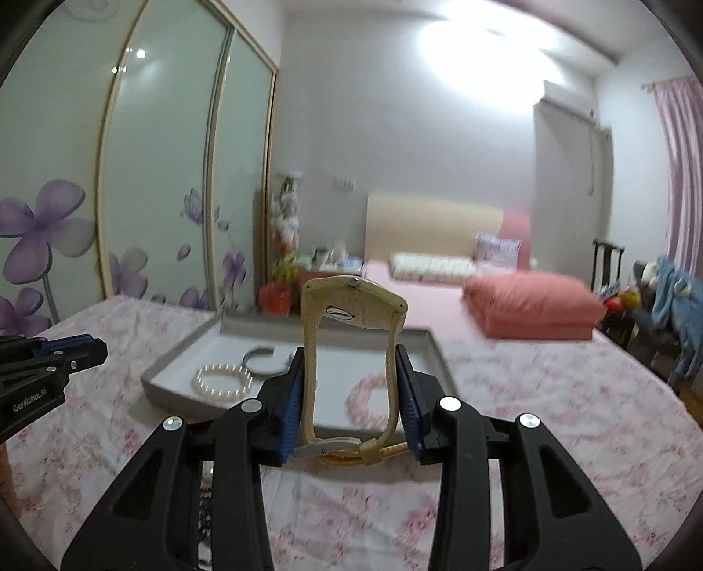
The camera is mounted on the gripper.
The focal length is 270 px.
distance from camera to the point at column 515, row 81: 1.66 meters
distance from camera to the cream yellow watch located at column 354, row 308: 0.12 meters
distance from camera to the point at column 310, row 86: 1.89 meters
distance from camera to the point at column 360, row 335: 0.38 meters
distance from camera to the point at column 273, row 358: 0.34 meters
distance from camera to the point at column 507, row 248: 1.93 meters
